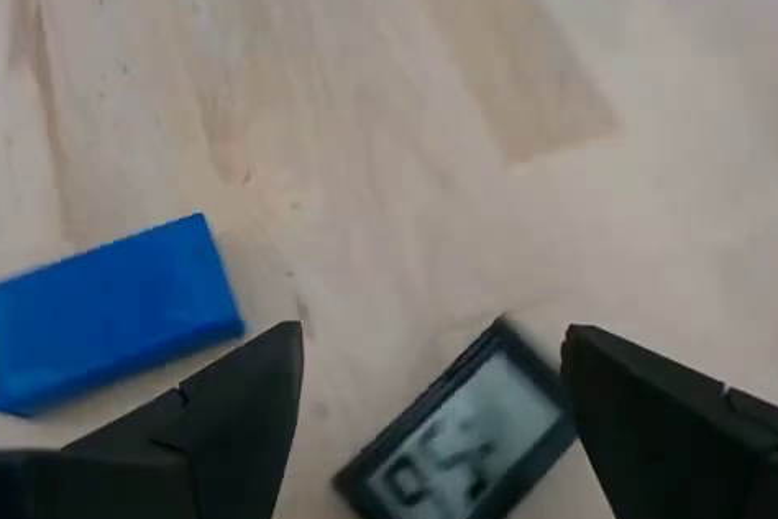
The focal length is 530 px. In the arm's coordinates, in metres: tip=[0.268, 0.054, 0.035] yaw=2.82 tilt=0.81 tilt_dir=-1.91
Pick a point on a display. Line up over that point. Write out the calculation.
Display: pixel (466, 444)
Going straight down, the gripper lands at: (414, 384)
Gap right in the image ~ 0.012 m
Gap up in the image ~ -0.017 m
Image right, in the arm's axes = (cos(yaw), sin(yaw)) = (cos(2.82), sin(2.82)) = (-0.949, 0.316)
Image up, in the arm's axes = (-sin(yaw), cos(yaw)) = (-0.316, -0.949)
Move = gap right * image right + gap up * image up = 0.012 * (-0.949, 0.316) + (-0.017) * (-0.316, -0.949) = (-0.006, 0.020) m
Target = tip + move = (0.268, 0.054) + (-0.006, 0.020) = (0.262, 0.074) m
Distance to move = sqrt((-0.006)**2 + 0.020**2) = 0.021 m
Already lined up (within 0.02 m)? 0.021 >= 0.02, so no
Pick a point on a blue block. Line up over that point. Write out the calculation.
Blue block: pixel (105, 309)
Going straight down, the gripper lands at: (414, 384)
Gap right in the image ~ -0.081 m
Gap up in the image ~ 0.014 m
Image right, in the arm's axes = (cos(yaw), sin(yaw)) = (cos(2.82), sin(2.82)) = (-0.949, 0.316)
Image up, in the arm's axes = (-sin(yaw), cos(yaw)) = (-0.316, -0.949)
Move = gap right * image right + gap up * image up = -0.081 * (-0.949, 0.316) + 0.014 * (-0.316, -0.949) = (0.072, -0.039) m
Target = tip + move = (0.268, 0.054) + (0.072, -0.039) = (0.340, 0.015) m
Distance to move = sqrt(0.072**2 + (-0.039)**2) = 0.082 m
Already lined up (within 0.02 m)? 0.082 >= 0.02, so no
